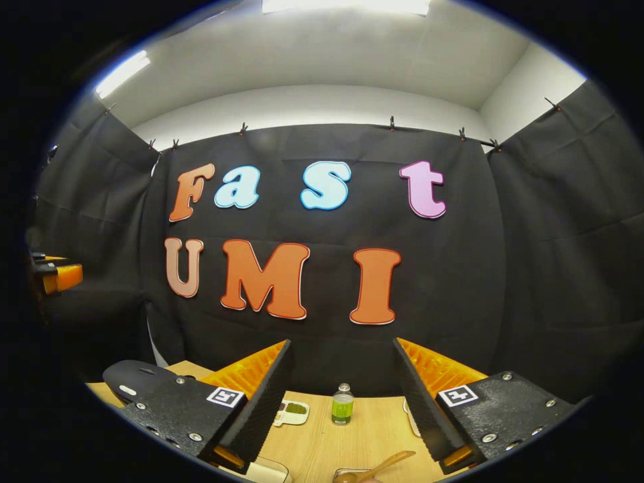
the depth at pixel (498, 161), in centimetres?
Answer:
Somewhere near 73.8 centimetres.
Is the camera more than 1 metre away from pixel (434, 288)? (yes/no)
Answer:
No
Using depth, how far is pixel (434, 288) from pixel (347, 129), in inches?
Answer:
Approximately 34.8 inches.
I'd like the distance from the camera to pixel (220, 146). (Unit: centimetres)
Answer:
95.0 centimetres or so.
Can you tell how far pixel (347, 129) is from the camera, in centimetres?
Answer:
Estimated at 89.1 centimetres.
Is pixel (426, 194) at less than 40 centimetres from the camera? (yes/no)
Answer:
No
